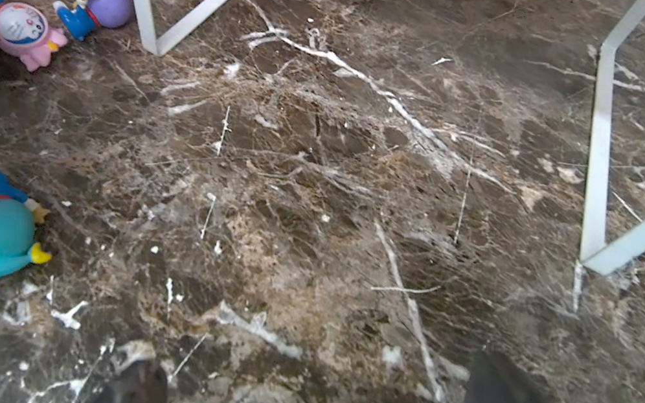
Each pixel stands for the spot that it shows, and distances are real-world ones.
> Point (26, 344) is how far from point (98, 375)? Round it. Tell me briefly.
Around 3 centimetres.
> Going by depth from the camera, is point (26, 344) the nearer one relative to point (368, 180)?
yes
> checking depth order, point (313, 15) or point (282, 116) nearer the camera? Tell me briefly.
Point (282, 116), by the look of it.
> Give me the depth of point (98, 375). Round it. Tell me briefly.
About 19 centimetres.
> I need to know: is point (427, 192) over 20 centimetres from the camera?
yes
